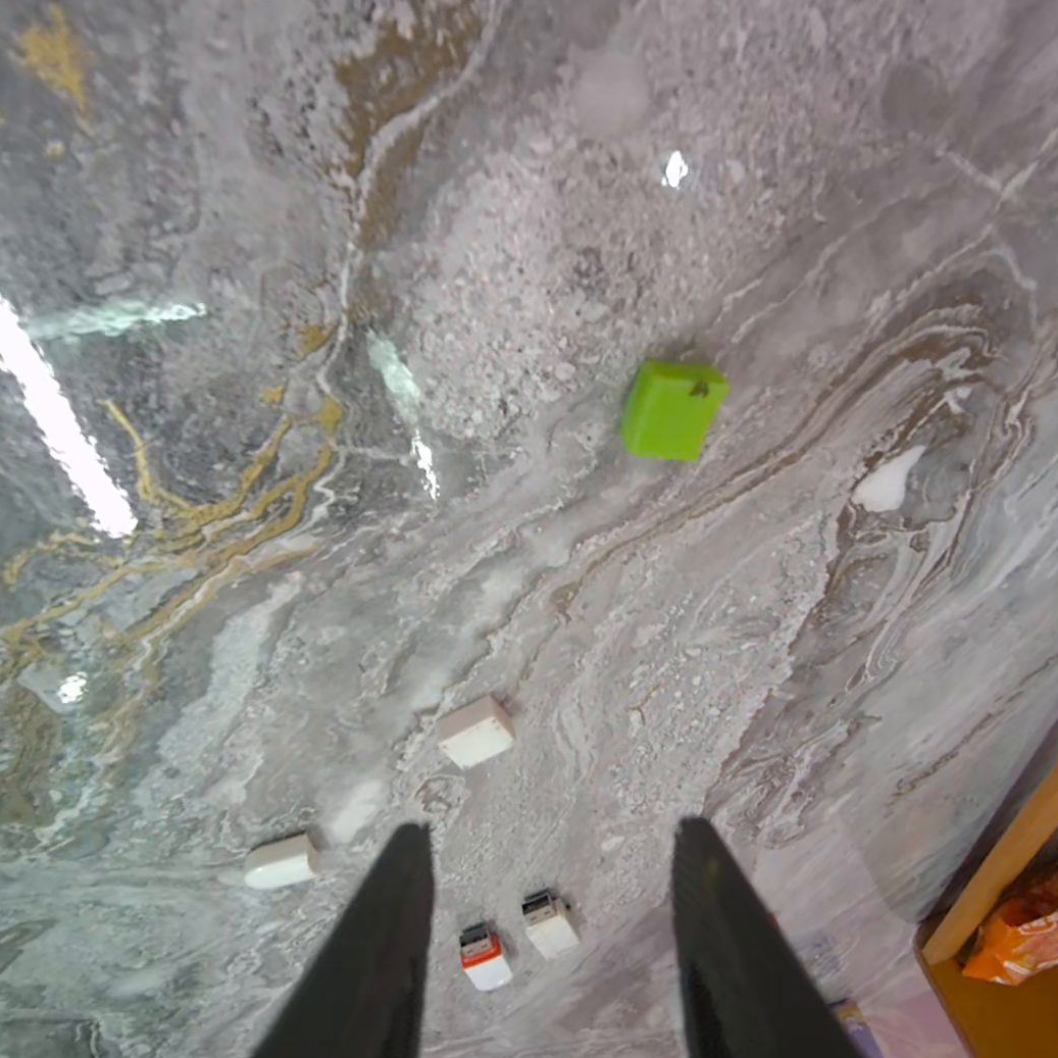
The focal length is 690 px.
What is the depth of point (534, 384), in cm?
13.5
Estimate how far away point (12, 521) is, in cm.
12.2
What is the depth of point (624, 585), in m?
0.179
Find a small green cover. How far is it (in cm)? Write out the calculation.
Location: (681, 391)
Edge pixels: (670, 459), (679, 364)
Apparent size = sqrt((679 - 670)^2 + (459 - 364)^2) = 95 px
Real size ≈ 1.9 cm
Distance = focal length * real size / apparent size = 690 * 1.9 / 95 = 13.8 cm
